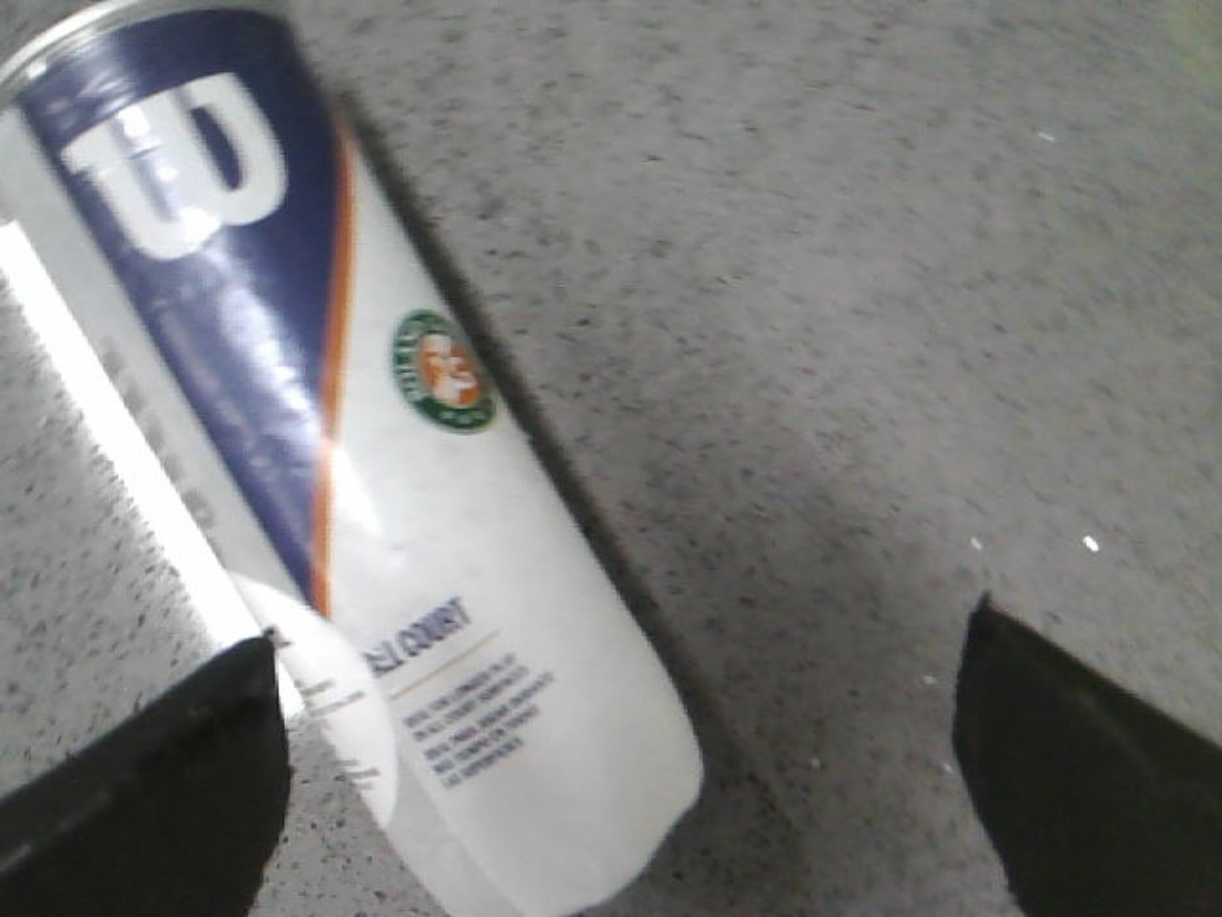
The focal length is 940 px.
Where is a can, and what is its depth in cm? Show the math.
Position in the image: (197, 201)
Edge pixels: (206, 534), (485, 372)
Span in pixels = sqrt((485 - 206)^2 + (534 - 372)^2) = 323 px
Actual span ≈ 6.4 cm
Distance = focal length * actual span / span in pixels = 940 * 6.4 / 323 = 18.6 cm
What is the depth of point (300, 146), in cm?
18.0
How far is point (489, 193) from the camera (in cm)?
26.5
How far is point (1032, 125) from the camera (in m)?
0.30
